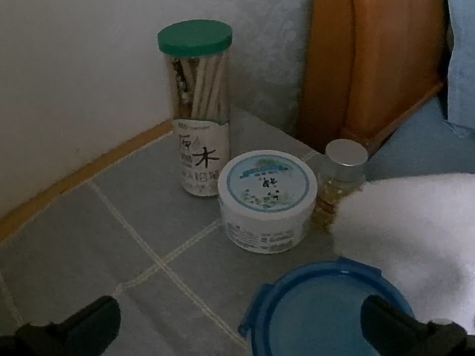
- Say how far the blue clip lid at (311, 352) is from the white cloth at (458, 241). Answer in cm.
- roughly 8.7 centimetres
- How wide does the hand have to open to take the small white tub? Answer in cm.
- About 8.5 centimetres across.
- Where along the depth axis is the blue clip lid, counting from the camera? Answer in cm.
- 13.5 centimetres from the camera.
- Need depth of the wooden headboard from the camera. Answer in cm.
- I'd estimate 42.3 centimetres.
